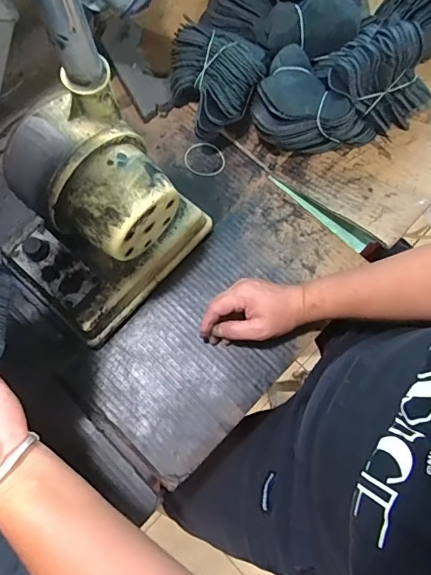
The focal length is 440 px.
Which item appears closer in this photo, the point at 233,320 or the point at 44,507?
the point at 44,507

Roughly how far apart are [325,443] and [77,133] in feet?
1.20

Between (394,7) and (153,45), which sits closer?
(394,7)

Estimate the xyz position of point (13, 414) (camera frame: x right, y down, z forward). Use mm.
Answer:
(-158, 99, 345)

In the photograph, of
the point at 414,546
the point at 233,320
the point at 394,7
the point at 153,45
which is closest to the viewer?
the point at 414,546

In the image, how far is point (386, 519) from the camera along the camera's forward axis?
0.27m

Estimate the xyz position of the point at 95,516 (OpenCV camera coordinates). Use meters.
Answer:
(-0.092, 0.176, 0.341)

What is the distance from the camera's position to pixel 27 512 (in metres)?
0.32

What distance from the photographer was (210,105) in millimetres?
549

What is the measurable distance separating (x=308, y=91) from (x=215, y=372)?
1.214 ft

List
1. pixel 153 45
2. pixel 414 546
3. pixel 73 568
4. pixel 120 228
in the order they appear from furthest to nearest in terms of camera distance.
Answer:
pixel 153 45 → pixel 120 228 → pixel 73 568 → pixel 414 546

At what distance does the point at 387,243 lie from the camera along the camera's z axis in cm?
54.1

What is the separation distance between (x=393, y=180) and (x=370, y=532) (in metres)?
0.43

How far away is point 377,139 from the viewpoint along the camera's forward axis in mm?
607

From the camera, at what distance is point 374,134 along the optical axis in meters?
0.59

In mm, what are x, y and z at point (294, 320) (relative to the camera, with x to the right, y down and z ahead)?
(90, 37, 504)

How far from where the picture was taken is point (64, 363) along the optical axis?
0.55 metres

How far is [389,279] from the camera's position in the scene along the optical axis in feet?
1.53

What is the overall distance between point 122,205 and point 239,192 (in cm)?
25.0

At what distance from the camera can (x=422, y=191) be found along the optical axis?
1.820ft

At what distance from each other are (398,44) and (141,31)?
0.38 meters

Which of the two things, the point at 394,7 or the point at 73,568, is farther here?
the point at 394,7

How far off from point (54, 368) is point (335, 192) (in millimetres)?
425
